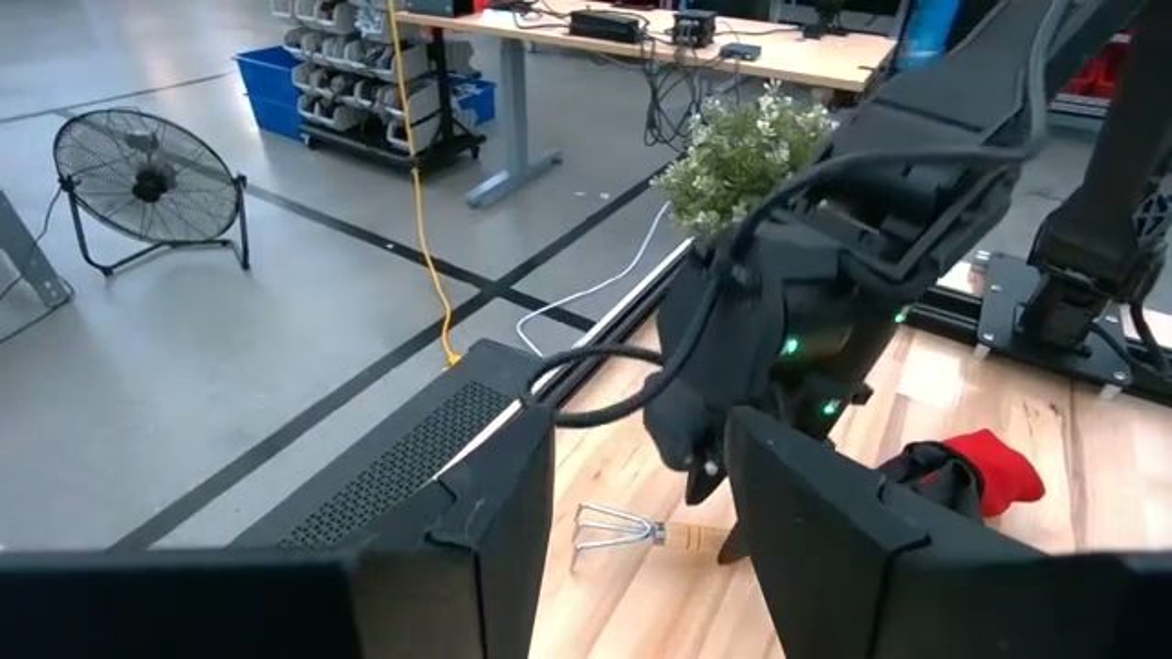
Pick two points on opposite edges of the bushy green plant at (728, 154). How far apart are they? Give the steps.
Physical size ≈ 14.3 cm
Endpoints: (672, 202), (794, 100)
Size in the image = √((794 - 672)² + (202 - 100)²) = 159 px
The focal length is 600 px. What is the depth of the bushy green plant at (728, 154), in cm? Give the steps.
Distance = focal length · physical size / size in the image = 600 · 14.3 / 159 = 54.0 cm
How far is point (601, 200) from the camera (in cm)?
285.5
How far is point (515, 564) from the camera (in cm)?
7.6
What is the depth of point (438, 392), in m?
0.775
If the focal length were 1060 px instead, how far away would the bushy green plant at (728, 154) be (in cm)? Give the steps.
Distance = focal length · physical size / size in the image = 1060 · 14.3 / 159 = 95.3 cm
